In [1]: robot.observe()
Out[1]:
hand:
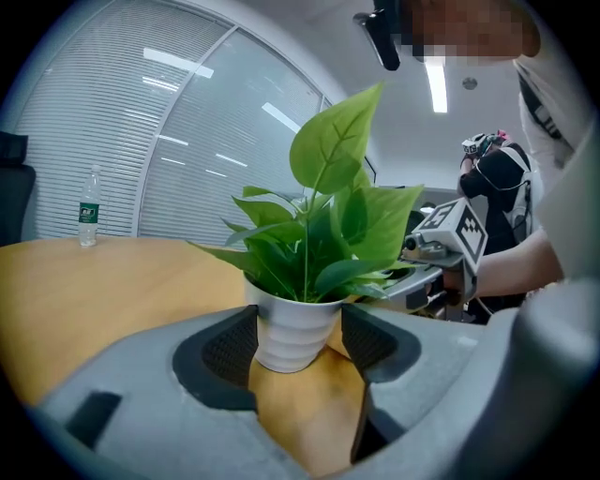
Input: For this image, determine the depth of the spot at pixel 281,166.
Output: 102 cm
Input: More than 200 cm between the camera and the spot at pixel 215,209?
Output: no
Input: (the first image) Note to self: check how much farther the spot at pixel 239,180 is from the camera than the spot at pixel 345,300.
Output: 72 cm
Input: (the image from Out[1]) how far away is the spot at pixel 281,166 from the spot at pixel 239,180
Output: 37 cm
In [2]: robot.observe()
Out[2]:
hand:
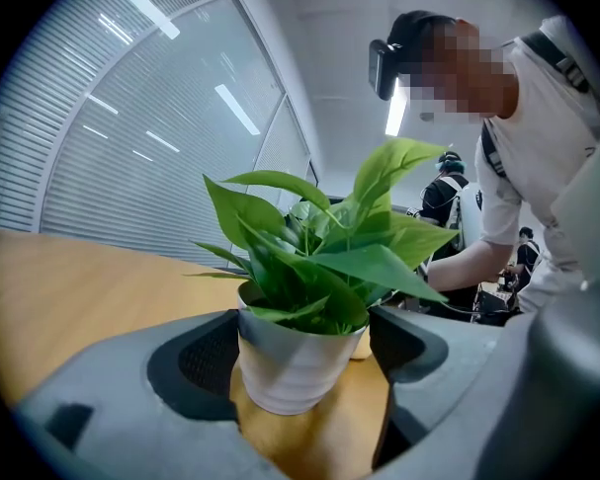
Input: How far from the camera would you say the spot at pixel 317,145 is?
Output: 249 cm
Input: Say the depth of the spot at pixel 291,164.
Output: 175 cm
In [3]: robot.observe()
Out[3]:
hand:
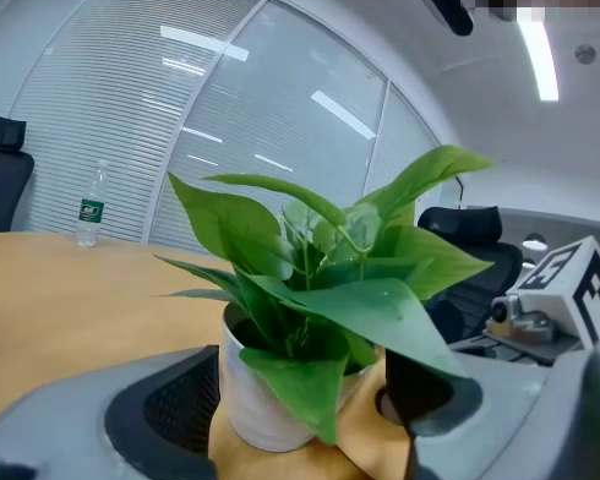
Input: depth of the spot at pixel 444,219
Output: 67 cm
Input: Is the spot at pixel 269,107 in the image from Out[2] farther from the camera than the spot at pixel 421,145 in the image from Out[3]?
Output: no
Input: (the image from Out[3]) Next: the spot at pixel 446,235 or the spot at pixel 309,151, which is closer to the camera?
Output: the spot at pixel 446,235
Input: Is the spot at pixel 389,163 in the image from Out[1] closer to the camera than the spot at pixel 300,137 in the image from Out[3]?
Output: no
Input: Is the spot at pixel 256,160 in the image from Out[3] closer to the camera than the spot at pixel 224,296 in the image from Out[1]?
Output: no
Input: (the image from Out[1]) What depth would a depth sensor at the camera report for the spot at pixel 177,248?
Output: 42 cm
